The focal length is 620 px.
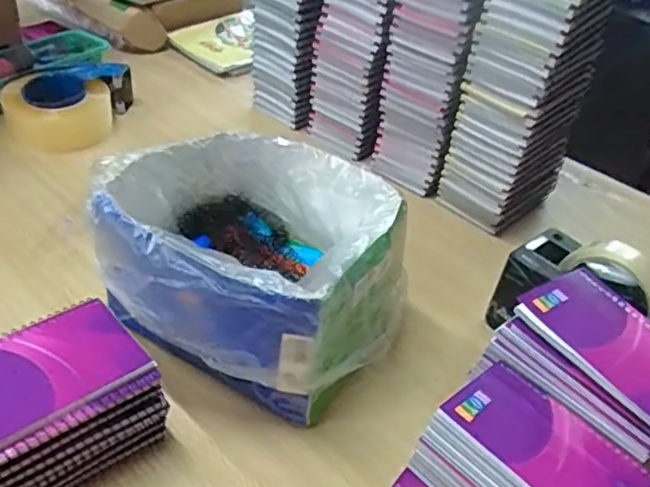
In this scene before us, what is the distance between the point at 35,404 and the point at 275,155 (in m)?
0.314

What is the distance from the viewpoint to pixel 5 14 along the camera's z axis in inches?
36.99

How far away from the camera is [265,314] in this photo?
0.420m

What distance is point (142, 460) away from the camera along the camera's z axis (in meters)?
0.465

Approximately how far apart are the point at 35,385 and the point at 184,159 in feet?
0.821

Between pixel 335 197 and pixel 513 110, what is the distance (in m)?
0.227

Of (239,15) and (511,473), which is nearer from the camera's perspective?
(511,473)

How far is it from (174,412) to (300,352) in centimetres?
11.7

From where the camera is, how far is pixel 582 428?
442 millimetres

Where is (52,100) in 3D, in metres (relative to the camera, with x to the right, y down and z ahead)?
(-0.358, -0.189, 0.804)

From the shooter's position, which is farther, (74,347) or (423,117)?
(423,117)

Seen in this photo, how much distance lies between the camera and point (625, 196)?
2.851 ft

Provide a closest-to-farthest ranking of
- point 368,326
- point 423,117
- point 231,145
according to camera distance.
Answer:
point 368,326 < point 231,145 < point 423,117

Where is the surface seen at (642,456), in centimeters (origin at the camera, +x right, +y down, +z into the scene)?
(21.7, 14.6, 42.6)

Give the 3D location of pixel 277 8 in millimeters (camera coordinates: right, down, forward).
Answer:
(-63, -313, 818)

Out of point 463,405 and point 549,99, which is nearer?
point 463,405

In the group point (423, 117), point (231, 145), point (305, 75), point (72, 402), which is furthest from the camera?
point (305, 75)

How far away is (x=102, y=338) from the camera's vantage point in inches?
17.08

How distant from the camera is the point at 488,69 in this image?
65.9cm

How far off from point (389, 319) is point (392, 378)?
57 millimetres

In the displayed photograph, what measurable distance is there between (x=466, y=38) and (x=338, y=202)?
240 mm

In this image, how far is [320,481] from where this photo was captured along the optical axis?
0.468 meters

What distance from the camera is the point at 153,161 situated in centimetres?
55.3
